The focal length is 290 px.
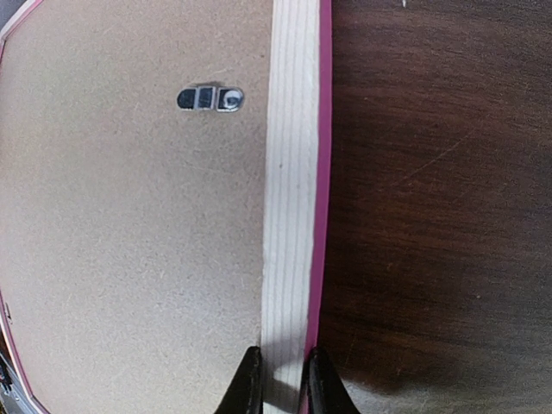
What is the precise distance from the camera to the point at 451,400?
0.265ft

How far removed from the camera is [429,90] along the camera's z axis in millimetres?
79

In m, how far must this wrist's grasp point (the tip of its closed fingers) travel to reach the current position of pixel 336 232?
0.049

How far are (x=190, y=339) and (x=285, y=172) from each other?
0.276 ft

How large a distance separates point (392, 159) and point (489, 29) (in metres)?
0.060

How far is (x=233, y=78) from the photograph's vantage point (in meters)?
0.098

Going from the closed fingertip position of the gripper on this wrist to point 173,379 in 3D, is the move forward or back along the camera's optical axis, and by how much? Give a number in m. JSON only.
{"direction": "forward", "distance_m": 0.028}

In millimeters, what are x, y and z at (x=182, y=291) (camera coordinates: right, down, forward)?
(-40, 35, 111)

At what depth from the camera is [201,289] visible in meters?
0.108

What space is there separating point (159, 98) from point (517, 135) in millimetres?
134

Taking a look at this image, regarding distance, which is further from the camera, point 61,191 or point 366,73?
point 61,191

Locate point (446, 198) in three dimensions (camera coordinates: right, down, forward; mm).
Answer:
(51, -2, 80)

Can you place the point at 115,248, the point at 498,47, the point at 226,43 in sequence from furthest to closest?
the point at 115,248, the point at 226,43, the point at 498,47

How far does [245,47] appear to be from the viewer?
0.096 metres

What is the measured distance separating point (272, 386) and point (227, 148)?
0.083 meters

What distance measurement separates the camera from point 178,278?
0.366 feet

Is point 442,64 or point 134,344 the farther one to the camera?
point 134,344

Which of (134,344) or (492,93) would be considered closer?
(492,93)

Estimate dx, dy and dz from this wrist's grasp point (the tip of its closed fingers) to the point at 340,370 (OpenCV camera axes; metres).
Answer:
(0.021, 0.007, 0.004)

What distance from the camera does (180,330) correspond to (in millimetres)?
114

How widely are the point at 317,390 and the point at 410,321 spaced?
0.130 feet

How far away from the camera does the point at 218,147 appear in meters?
0.102

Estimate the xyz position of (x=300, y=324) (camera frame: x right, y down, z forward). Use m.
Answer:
(0.006, 0.034, 0.078)

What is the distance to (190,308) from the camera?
111mm

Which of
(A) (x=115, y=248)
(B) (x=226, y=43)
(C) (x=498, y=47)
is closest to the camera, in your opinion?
(C) (x=498, y=47)

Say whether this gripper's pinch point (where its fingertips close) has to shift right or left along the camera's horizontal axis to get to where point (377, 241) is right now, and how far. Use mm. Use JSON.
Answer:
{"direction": "right", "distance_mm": 29}

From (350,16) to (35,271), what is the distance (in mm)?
252
